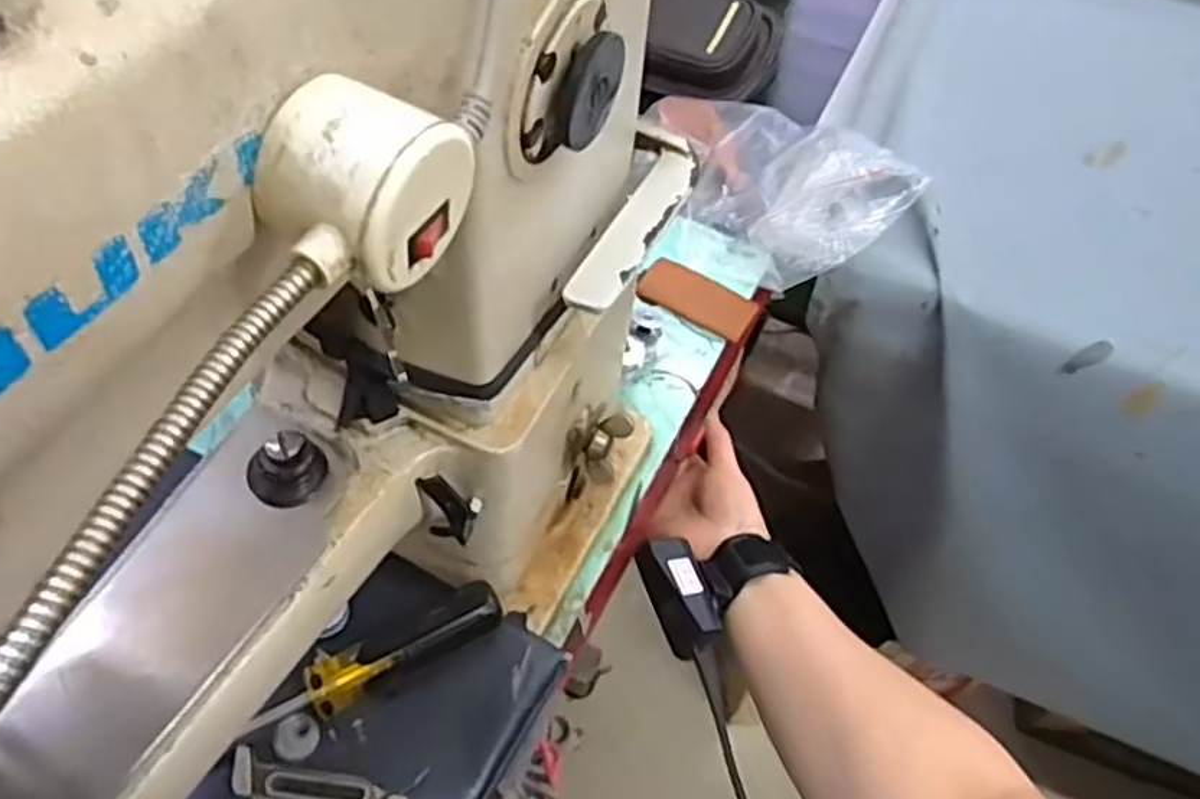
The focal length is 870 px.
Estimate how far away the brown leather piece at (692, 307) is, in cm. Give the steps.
Edges: (643, 273), (755, 327)
Physical size ≈ 8.8 cm
Apparent size = √((755 − 643)² + (327 − 273)²) = 124 px
Depth = focal length × physical size ÷ apparent size = 870 × 8.8 ÷ 124 = 61.7 cm
